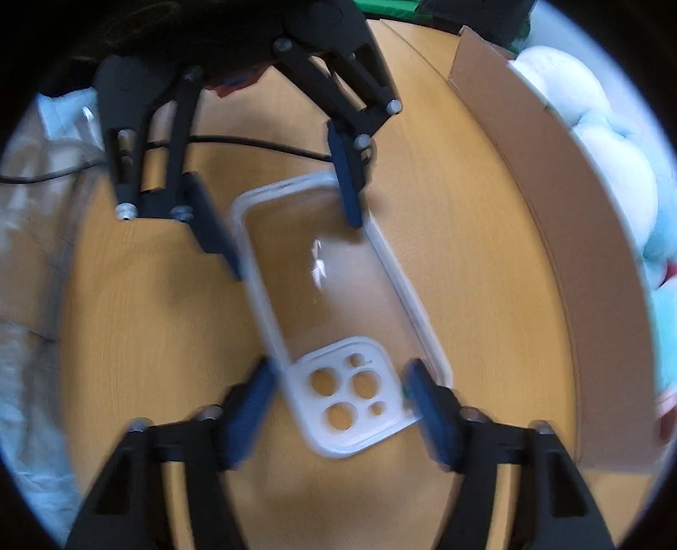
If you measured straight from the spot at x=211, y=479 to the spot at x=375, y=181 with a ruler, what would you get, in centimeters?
20.1 cm
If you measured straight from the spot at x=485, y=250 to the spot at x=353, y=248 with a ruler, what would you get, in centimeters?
10.0 cm
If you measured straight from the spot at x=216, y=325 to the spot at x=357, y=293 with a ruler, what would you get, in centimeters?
8.9 cm
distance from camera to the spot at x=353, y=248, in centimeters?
16.6 cm
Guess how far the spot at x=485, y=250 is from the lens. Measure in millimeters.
171 mm
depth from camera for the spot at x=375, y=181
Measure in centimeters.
18.6 cm
